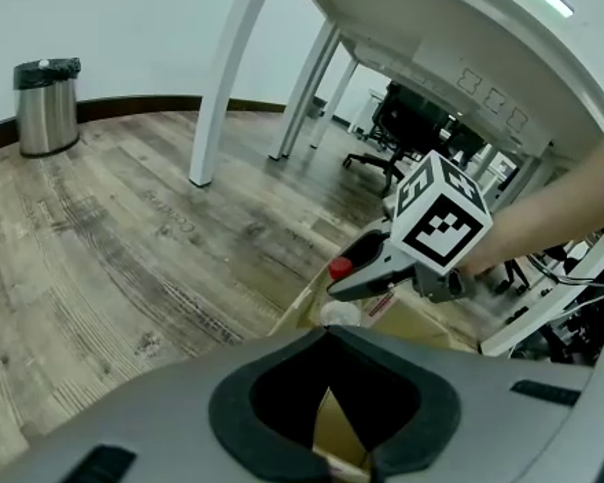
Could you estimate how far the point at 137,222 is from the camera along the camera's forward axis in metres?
0.432

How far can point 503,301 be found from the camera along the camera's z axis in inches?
35.92

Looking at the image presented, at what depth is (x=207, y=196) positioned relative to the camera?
1.968 ft

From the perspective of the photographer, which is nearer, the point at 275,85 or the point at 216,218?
the point at 216,218

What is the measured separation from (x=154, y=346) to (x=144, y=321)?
0.156 feet

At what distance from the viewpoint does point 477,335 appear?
0.603 meters

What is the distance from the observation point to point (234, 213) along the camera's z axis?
59.6 centimetres

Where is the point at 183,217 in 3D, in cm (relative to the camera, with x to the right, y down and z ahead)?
(-31.0, -5.9, 50.5)

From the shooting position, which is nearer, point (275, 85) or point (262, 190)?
point (262, 190)

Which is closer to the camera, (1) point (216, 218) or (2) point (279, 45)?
(1) point (216, 218)

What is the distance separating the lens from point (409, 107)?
124.1 centimetres

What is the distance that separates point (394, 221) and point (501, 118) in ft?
2.505

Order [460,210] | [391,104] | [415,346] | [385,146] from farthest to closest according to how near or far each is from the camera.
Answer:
[385,146] → [391,104] → [460,210] → [415,346]

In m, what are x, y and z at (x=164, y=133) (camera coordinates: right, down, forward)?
(-0.614, -0.459, 0.763)

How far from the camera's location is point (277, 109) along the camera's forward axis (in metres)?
1.887

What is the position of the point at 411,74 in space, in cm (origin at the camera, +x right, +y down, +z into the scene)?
(45.2, -71.2, 65.3)

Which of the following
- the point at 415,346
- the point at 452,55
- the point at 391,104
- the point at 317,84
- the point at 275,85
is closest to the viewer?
the point at 415,346

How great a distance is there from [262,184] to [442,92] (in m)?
0.836

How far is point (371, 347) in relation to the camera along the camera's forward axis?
0.273ft

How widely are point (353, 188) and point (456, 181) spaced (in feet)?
3.429

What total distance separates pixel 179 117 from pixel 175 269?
3.283 ft

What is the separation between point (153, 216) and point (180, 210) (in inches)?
2.89

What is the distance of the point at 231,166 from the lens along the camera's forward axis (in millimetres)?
779
